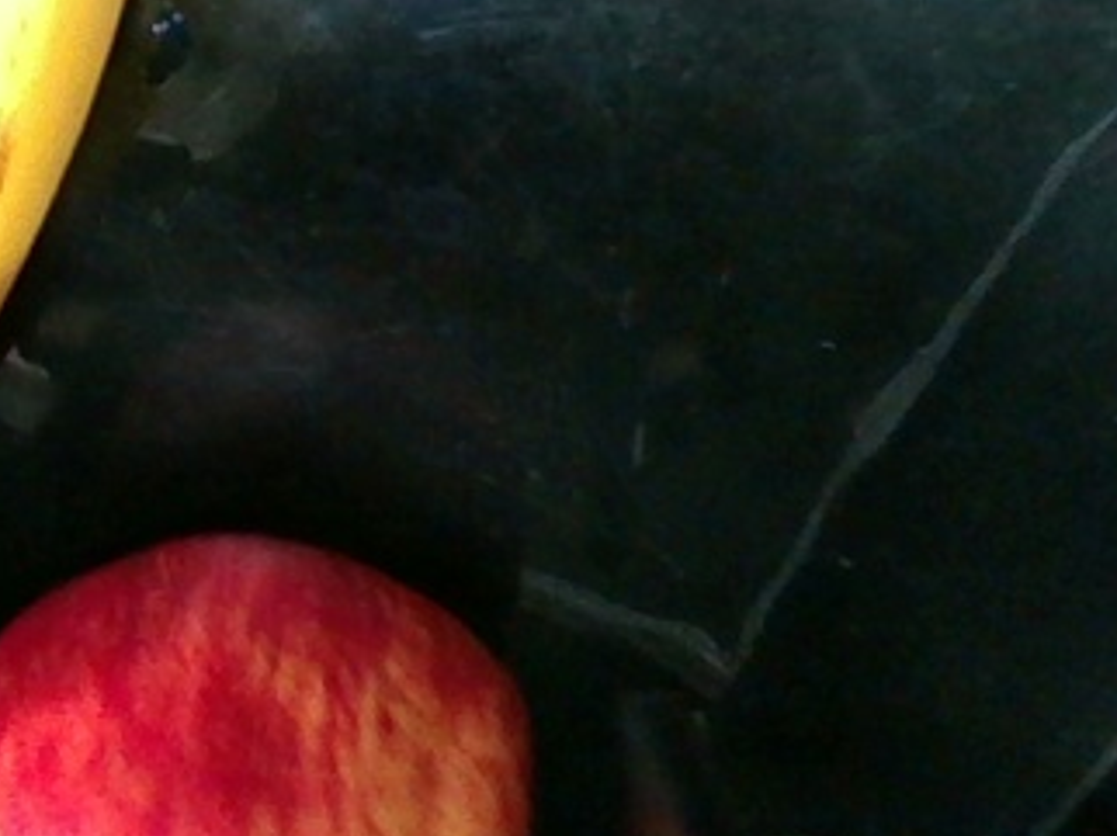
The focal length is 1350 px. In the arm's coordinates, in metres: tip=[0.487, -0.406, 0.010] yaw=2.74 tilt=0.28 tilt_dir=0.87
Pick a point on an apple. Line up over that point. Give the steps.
Apple: at (206, 809)
Where the gripper would land: (290, 671)
Gap right in the image ~ 0.000 m
Gap up in the image ~ 0.026 m (measured in the arm's xy plane; from this camera angle, the point appears below the landing spot)
Image right, in the arm's axes = (cos(yaw), sin(yaw)) = (cos(2.74), sin(2.74)) = (-0.920, 0.391)
Image up, in the arm's axes = (-sin(yaw), cos(yaw)) = (-0.391, -0.920)
Move = gap right * image right + gap up * image up = 0.000 * (-0.920, 0.391) + 0.026 * (-0.391, -0.920) = (-0.010, -0.024) m
Goal = tip + move = (0.487, -0.406) + (-0.010, -0.024) = (0.477, -0.430) m
Distance to move = sqrt((-0.010)**2 + (-0.024)**2) = 0.026 m
Lined up before the move (within 0.02 m)? 0.026 >= 0.02, so no
